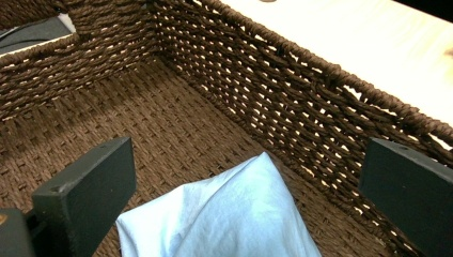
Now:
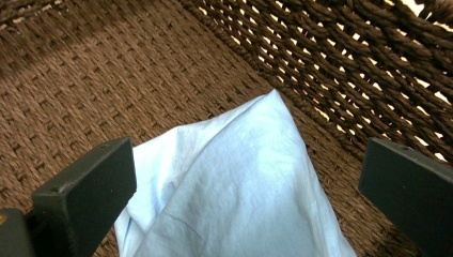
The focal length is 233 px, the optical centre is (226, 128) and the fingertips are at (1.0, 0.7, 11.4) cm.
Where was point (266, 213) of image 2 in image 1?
[259, 255]
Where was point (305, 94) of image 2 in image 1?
[291, 154]
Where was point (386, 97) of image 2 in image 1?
[352, 156]
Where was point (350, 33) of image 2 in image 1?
[318, 109]
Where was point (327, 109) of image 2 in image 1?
[311, 167]
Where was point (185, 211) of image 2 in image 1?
out of view
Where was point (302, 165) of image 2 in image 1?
[290, 215]
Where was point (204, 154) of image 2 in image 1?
[207, 207]
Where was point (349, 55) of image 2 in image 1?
[320, 124]
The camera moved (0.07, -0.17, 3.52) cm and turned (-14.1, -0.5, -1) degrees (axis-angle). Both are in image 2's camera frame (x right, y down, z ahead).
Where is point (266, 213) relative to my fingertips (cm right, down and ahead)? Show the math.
In image 1: (259, 255)
Lens distortion: small
Corrected for the turn = (259, 255) rotated by (14.1, 0.5, 1) degrees = (256, 189)
Disparity in y = 189 - 213 = -24 px
Pixels from centre = 189 - 128 = 61 px
Depth = (focal length × move down - pixels from centre × move ahead) / disparity = (233 × (-0.17) - 61 × 3.52) / (-24) = (-39.61 - 214.72) / (-24) = -254.33 / (-24) = 10.6 cm
Right of the camera = (x - centre x) × depth / focal length = (266 - 226) × 10.6 / 233 = 1.8 cm
Down from the camera = (y - centre y) × depth / focal length = (213 - 128) × 10.6 / 233 = 3.9 cm
Offset = (right, down, depth) - fingertips = (1.8, 3.9, 10.6) - (1.0, 0.7, 11.4) = (0.8, 3.2, -0.8) cm
Would closing now pinch that exact spot? no
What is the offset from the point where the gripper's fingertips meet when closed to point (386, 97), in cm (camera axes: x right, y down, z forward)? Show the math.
In image 1: (352, 156)
Lens distortion: small
Corrected for the turn = (352, 156) rotated by (14.1, 0.5, 1) degrees = (355, 101)
Disparity in x = 355 - 386 = -31 px
Pixels from centre = 355 - 226 = 129 px
Depth = (focal length × move right - pixels from centre × move ahead) / disparity = (233 × 0.07 - 129 × 3.52) / (-31) = (16.31 - 454.08) / (-31) = -437.77 / (-31) = 14.1 cm
Right of the camera = (x - centre x) × depth / focal length = (386 - 226) × 14.1 / 233 = 9.7 cm
Down from the camera = (y - centre y) × depth / focal length = (97 - 128) × 14.1 / 233 = -1.9 cm
Offset = (right, down, depth) - fingertips = (9.7, -1.9, 14.1) - (1.0, 0.7, 11.4) = (8.7, -2.6, 2.7) cm
Would closing now pinch that exact spot? no
